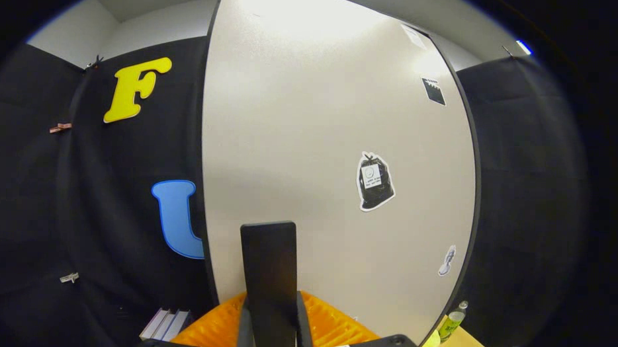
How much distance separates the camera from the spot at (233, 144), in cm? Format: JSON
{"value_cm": 15.1}
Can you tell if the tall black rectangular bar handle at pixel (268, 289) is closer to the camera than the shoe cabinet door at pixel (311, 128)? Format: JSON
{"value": true}
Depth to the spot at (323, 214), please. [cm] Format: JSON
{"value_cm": 17.3}
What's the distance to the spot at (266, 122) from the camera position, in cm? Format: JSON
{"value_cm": 16.0}
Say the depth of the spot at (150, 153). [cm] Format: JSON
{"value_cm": 58.0}
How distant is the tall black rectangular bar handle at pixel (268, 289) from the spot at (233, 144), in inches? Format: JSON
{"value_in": 4.6}
